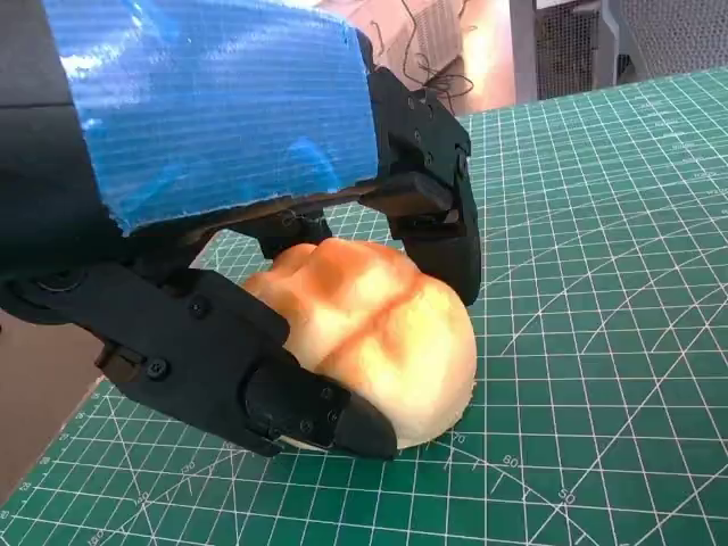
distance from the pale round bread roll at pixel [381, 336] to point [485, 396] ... 0.04 metres
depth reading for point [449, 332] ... 0.12 metres
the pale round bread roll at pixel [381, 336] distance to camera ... 0.12 metres
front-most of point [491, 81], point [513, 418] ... point [513, 418]
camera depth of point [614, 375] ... 0.13 metres
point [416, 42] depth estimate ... 2.08 metres
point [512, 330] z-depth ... 0.15 metres
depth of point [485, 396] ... 0.14 metres
